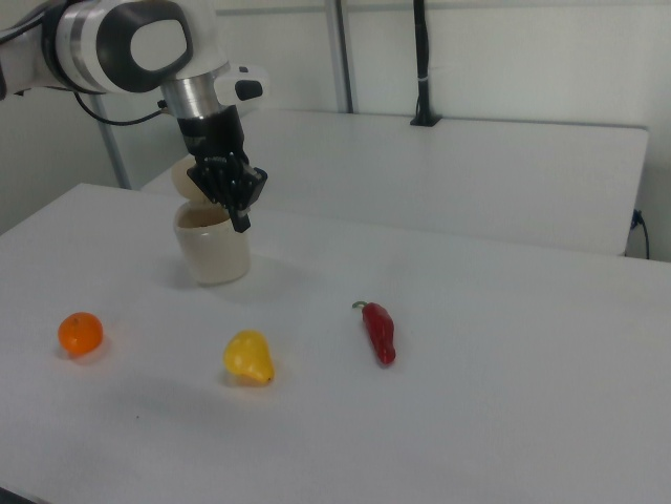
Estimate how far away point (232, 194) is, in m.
0.838
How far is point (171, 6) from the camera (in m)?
0.677
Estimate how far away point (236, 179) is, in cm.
82.2
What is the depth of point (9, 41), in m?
0.665
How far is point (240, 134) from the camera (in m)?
0.805
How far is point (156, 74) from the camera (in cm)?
66.8
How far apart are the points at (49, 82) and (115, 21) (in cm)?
13.2
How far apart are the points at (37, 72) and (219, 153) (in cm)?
21.8
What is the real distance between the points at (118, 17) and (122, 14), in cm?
0.5
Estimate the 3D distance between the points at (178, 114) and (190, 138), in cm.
3.3
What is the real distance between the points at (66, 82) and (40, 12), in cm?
8.5
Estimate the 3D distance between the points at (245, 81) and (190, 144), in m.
0.107
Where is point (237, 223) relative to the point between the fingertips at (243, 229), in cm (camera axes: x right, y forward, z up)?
-0.6, -1.9, 0.8
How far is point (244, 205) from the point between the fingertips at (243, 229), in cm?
6.0
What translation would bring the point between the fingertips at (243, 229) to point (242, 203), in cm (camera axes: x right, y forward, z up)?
0.6, -5.2, 3.3
